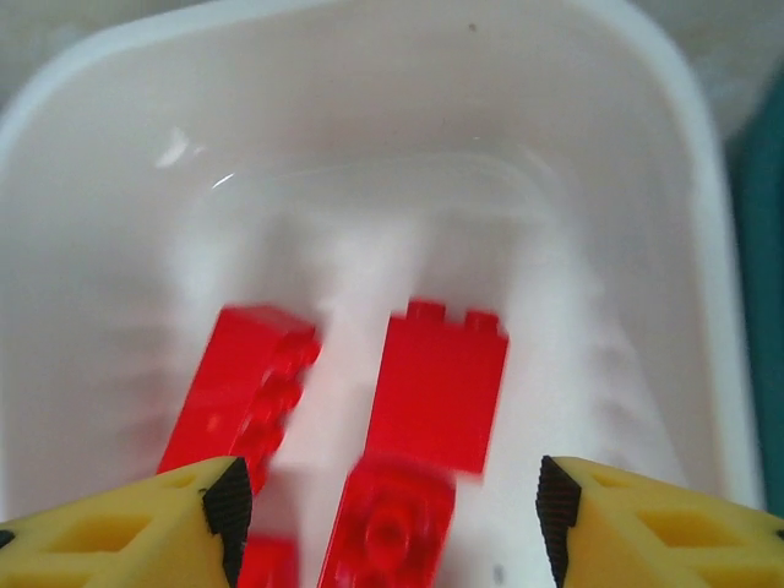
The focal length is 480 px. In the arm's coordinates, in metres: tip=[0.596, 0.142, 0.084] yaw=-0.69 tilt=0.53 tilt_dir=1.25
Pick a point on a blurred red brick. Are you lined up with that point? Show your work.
Blurred red brick: pixel (392, 527)
Spot straight below the gripper: (423, 435)
Error right in the image: about -0.010 m
Error up in the image: about -0.027 m
Image right, in the arm's axes = (cos(yaw), sin(yaw)) = (cos(-0.69), sin(-0.69)) = (0.771, -0.637)
Image up, in the arm's axes = (-sin(yaw), cos(yaw)) = (0.637, 0.771)
Move = error right * image right + error up * image up = -0.010 * (0.771, -0.637) + (-0.027) * (0.637, 0.771) = (-0.025, -0.014) m
New position = tip + move = (0.596, 0.142) + (-0.025, -0.014) = (0.571, 0.128) m
Length of the move = sqrt((-0.025)^2 + (-0.014)^2) = 0.029 m
Lined up (within 0.02 m)? 0.029 >= 0.02, so no
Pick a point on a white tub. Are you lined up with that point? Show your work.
White tub: pixel (368, 74)
Spot straight below the gripper: (423, 435)
Error right in the image: about -0.011 m
Error up in the image: about 0.092 m
Image right, in the arm's axes = (cos(yaw), sin(yaw)) = (cos(-0.69), sin(-0.69)) = (0.771, -0.637)
Image up, in the arm's axes = (-sin(yaw), cos(yaw)) = (0.637, 0.771)
Move = error right * image right + error up * image up = -0.011 * (0.771, -0.637) + 0.092 * (0.637, 0.771) = (0.050, 0.078) m
New position = tip + move = (0.596, 0.142) + (0.050, 0.078) = (0.646, 0.220) m
Length of the move = sqrt(0.050^2 + 0.078^2) = 0.093 m
Lined up (within 0.02 m)? 0.093 >= 0.02, so no
